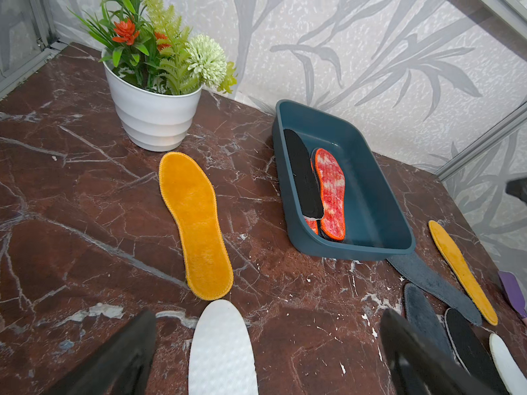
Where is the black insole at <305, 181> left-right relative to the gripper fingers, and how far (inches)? Right 2.8 in
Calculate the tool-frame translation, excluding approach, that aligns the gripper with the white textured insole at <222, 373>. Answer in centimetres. Left 5.2 cm, down 18.0 cm
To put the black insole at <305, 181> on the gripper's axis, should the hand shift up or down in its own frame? Down
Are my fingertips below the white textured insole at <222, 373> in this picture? No
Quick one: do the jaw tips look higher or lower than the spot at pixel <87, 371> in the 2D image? Higher
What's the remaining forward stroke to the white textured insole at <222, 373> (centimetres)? 7.0 cm
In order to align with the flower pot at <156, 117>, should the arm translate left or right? Left
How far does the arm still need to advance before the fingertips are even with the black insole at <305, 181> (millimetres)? 341 mm
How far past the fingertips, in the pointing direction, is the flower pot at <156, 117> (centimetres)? 26.1 cm
